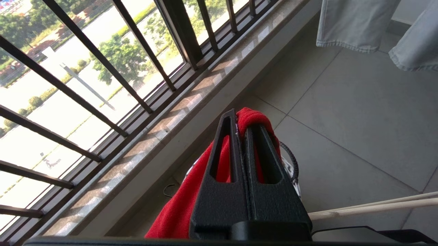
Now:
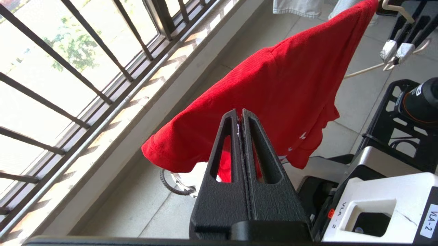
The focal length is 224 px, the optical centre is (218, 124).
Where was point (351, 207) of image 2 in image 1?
out of view
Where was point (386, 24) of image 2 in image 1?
out of view
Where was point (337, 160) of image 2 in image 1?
[394, 237]
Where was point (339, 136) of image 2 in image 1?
[394, 194]
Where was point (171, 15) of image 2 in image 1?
[199, 43]
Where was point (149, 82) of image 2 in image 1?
[170, 114]
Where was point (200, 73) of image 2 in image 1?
[227, 104]
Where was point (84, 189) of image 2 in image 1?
[89, 226]
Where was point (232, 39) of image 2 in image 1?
[265, 67]
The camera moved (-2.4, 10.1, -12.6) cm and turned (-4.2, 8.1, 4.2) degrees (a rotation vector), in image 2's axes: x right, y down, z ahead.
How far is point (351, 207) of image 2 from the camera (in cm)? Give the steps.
Same point in image 1: out of view, so can't triangulate
Depth by eye ≈ 44.6 cm
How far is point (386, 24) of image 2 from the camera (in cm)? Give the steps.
Same point in image 1: out of view, so can't triangulate
Depth by eye ≈ 135.3 cm
